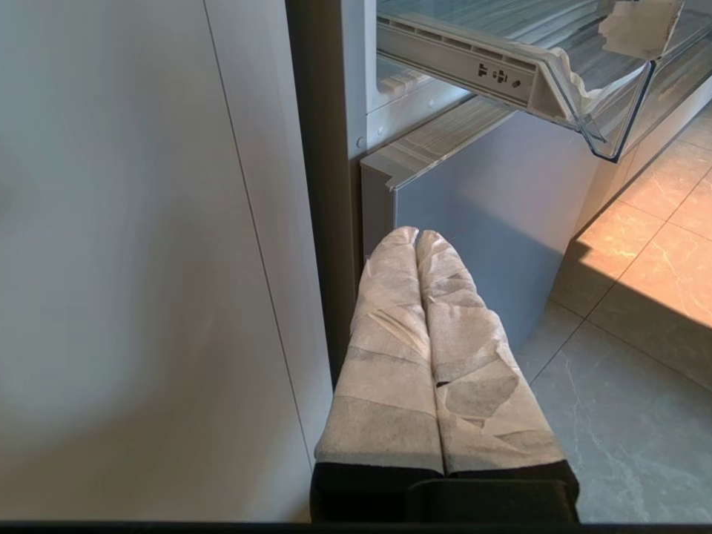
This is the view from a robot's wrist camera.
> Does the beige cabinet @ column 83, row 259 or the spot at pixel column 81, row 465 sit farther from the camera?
spot at pixel column 81, row 465
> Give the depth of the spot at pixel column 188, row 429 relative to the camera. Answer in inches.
20
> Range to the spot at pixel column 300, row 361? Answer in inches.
24
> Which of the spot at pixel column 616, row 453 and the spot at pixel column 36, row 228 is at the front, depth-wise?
spot at pixel column 36, row 228
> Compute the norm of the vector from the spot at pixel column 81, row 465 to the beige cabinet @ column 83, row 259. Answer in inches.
8
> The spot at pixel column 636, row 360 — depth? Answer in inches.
47
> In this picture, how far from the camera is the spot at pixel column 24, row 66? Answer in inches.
10
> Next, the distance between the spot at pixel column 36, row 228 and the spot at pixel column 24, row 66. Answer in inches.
4
